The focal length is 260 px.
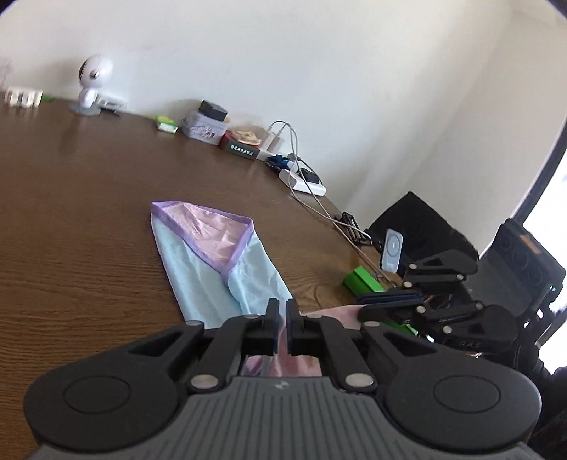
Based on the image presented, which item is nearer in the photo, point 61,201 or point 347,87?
point 61,201

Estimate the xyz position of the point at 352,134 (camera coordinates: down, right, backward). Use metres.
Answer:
(-0.407, 0.268, -0.965)

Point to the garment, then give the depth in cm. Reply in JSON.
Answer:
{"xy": [226, 262], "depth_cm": 31.4}

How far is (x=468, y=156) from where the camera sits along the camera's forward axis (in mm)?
1069

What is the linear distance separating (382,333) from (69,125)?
0.559m

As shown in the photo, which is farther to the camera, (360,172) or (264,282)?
(360,172)

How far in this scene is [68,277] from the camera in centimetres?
17.2

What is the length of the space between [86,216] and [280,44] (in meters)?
0.674

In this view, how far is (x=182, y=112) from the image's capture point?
623 millimetres

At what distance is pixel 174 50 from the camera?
0.491 metres

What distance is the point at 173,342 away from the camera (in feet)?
0.268

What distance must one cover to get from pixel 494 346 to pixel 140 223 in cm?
37.8

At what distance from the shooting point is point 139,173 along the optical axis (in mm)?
358

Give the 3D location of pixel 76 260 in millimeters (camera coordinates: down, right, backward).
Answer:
(21, -192, -189)

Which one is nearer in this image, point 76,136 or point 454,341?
point 454,341

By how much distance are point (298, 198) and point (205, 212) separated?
0.339m

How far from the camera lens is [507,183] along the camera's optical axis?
3.024 feet

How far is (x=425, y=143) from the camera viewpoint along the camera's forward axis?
1.222 metres
